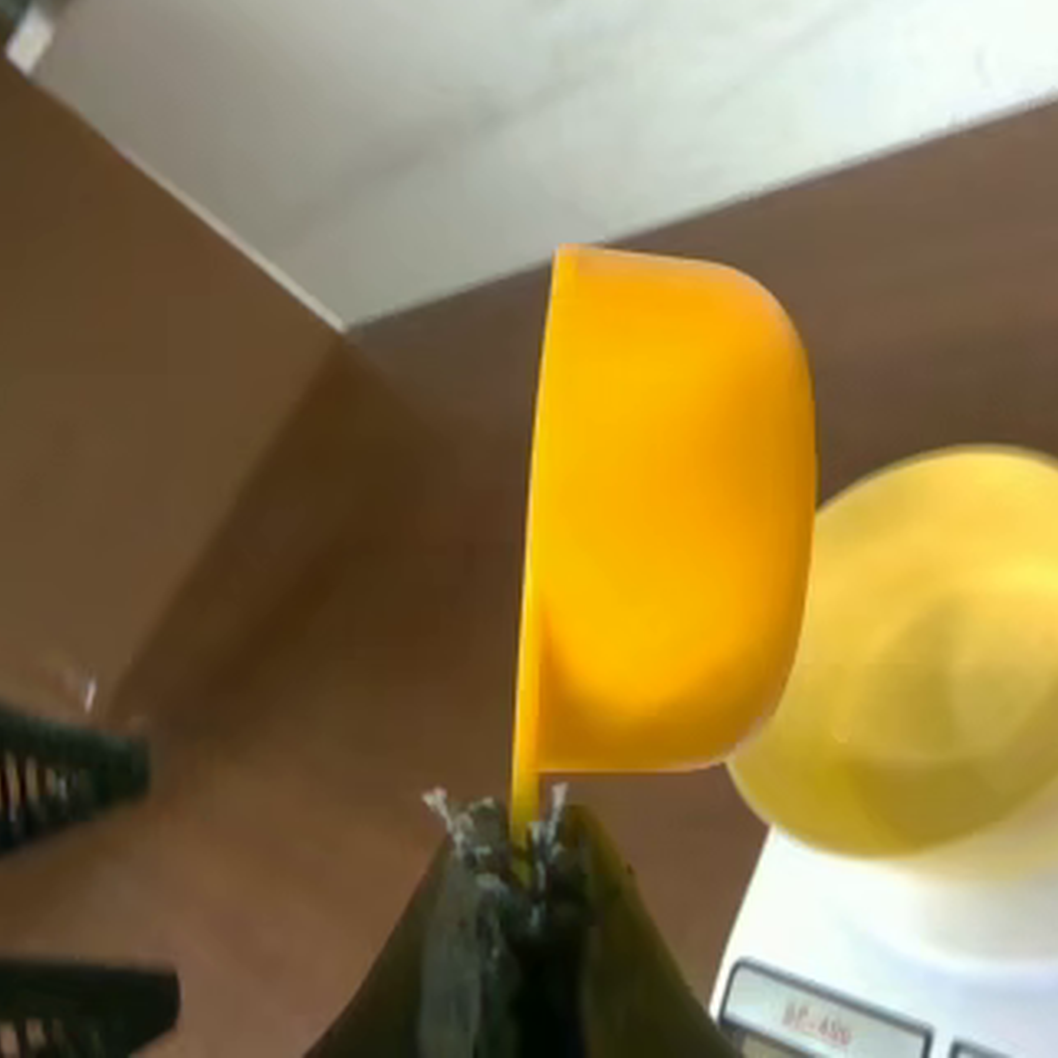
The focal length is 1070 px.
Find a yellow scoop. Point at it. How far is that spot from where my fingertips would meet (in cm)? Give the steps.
Where the fingertips would meet: pixel (540, 857), depth: about 9.5 cm
Yellow scoop: pixel (671, 451), depth: about 10.0 cm
Forward = object depth - fingertip depth = 10.0 - 9.5 = 0.5 cm
Right of the fingertips: about 1.2 cm
Down from the fingertips: about -3.6 cm
Straight-line distance = sqrt(forward^2 + right^2 + down^2) = sqrt(0.5^2 + 1.2^2 + (-3.6)^2) = 3.8 cm
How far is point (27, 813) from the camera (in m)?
0.293
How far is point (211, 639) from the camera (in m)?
0.828
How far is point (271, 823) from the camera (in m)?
0.609
